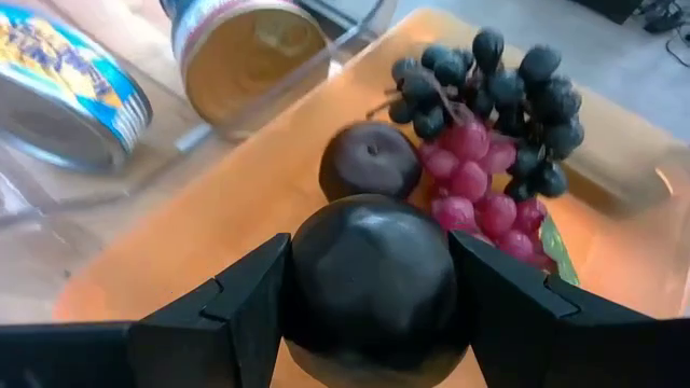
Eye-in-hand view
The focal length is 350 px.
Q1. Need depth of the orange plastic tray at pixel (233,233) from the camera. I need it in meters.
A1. 0.183 meters

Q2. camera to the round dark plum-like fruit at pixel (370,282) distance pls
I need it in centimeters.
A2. 8.2 centimeters

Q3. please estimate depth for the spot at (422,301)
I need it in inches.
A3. 3.2 inches

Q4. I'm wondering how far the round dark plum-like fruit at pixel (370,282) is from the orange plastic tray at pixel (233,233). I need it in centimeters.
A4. 12.0 centimeters

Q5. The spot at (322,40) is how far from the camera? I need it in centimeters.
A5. 20.1 centimeters

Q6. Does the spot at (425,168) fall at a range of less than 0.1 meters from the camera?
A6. No

